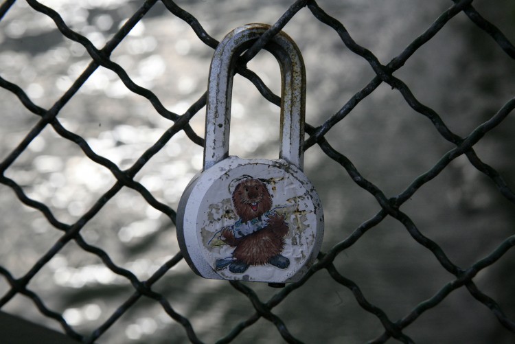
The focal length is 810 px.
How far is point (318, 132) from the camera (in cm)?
40.1
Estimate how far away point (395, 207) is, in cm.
41.3
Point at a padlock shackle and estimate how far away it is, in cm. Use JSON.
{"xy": [225, 93], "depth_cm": 36.1}
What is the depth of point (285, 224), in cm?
35.2
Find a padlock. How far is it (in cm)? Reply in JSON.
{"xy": [253, 191], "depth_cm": 35.0}
